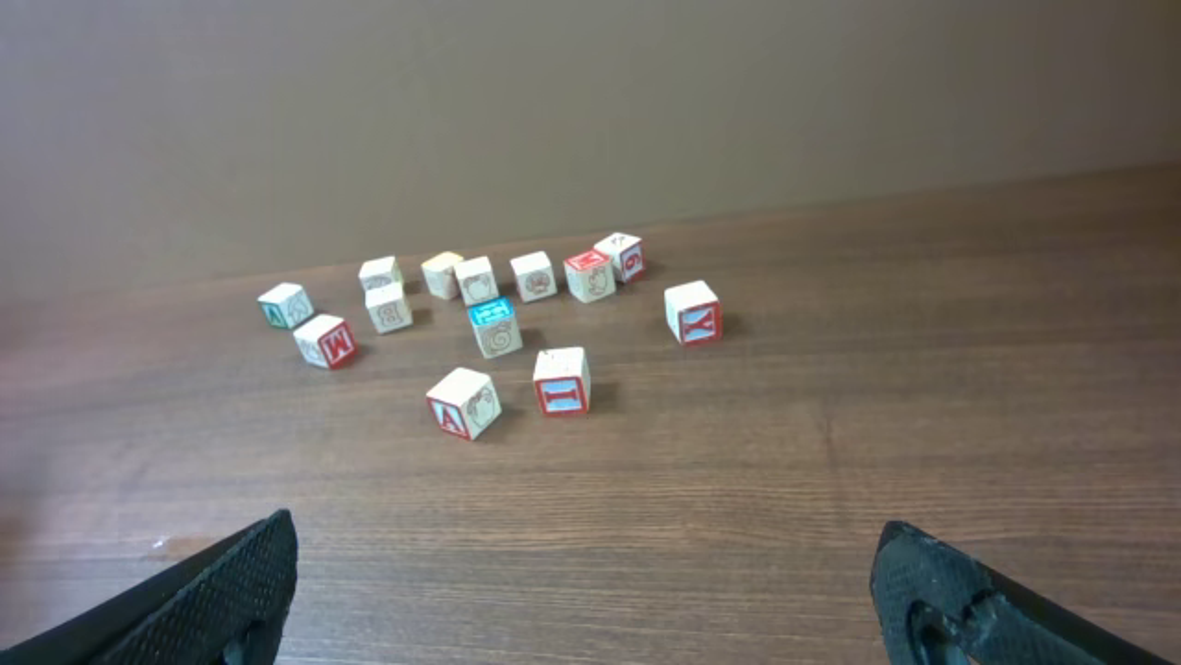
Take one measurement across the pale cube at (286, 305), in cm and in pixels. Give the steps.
Actual size ≈ 4.1 cm
Edge pixels: (265, 316), (306, 296)
Size in pixels = √((306 - 265)² + (316 - 296)²) = 46 px
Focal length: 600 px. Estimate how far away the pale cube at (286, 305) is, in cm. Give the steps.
Distance = focal length × actual size / size in pixels = 600 × 4.1 / 46 = 53.5 cm
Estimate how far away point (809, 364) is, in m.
0.373
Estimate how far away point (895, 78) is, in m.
0.501
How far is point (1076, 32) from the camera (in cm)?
46.7
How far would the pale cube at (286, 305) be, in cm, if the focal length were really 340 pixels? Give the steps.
Distance = focal length × actual size / size in pixels = 340 × 4.1 / 46 = 30.3 cm
